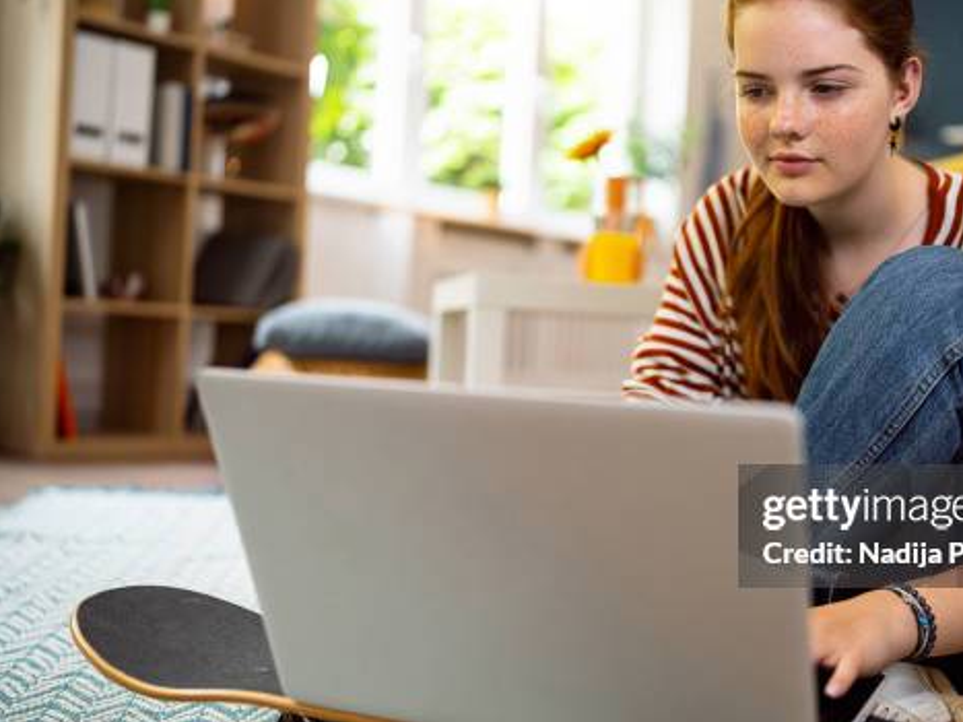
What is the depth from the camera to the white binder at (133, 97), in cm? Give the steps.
Edges: (136, 42), (131, 166)
Real size across the view ~ 29.4 cm
Size in the image = sqrt((136 - 131)**2 + (166 - 42)**2) = 124 px
Focal length ~ 1160 px
Depth = focal length * real size / size in the image = 1160 * 29.4 / 124 = 275.0 cm
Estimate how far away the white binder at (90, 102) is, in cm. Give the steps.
Edges: (94, 33), (88, 157)
Real size across the view ~ 28.5 cm
Size in the image = sqrt((94 - 88)**2 + (157 - 33)**2) = 124 px
Depth = focal length * real size / size in the image = 1160 * 28.5 / 124 = 266.6 cm
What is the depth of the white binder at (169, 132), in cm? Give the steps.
Edges: (174, 80), (169, 171)
Real size across the view ~ 22.1 cm
Size in the image = sqrt((174 - 169)**2 + (171 - 80)**2) = 91 px
Depth = focal length * real size / size in the image = 1160 * 22.1 / 91 = 281.7 cm
